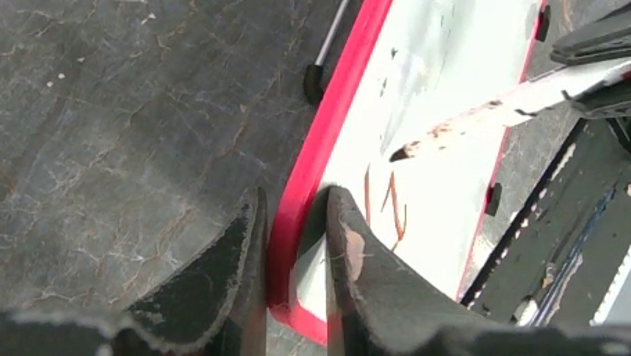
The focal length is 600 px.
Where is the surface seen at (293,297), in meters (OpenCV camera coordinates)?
(-0.005, 0.026, 0.137)

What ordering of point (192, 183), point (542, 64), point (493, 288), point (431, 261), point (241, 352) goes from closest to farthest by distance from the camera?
point (241, 352)
point (431, 261)
point (192, 183)
point (493, 288)
point (542, 64)

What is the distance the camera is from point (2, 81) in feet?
0.950

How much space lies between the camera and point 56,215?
302mm

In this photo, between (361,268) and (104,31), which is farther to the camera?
(104,31)

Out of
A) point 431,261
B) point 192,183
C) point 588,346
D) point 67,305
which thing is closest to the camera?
point 588,346

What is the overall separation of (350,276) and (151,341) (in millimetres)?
55

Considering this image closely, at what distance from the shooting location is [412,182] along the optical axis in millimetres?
212

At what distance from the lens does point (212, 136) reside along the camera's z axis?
34.8cm

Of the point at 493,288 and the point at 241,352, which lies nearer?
the point at 241,352

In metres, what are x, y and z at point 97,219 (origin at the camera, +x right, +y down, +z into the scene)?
(-0.114, 0.021, 0.313)

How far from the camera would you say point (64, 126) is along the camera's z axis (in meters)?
0.305

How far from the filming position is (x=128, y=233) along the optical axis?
1.052 ft

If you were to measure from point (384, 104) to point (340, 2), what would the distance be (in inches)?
10.05

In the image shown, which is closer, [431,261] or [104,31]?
[431,261]

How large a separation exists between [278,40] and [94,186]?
5.59 inches

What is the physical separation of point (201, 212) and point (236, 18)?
0.118 m

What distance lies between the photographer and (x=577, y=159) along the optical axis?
52.0 centimetres

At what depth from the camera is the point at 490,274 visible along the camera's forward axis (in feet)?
1.511

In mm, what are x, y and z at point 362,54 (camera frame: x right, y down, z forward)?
(11, -29, 141)

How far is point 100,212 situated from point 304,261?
0.682 feet

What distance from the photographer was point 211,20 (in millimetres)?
349
